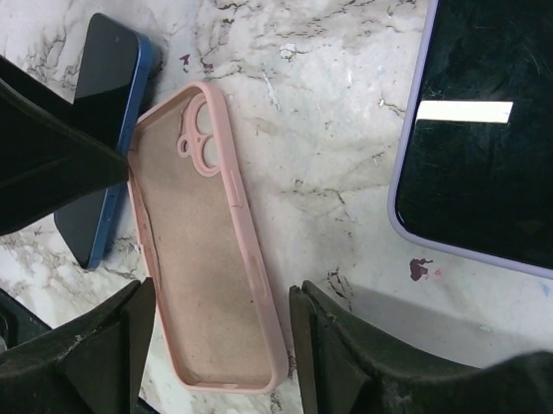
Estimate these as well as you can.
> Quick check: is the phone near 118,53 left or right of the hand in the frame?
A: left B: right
A: left
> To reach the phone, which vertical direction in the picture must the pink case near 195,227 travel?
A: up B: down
A: up
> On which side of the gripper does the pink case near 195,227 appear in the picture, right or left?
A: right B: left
B: left
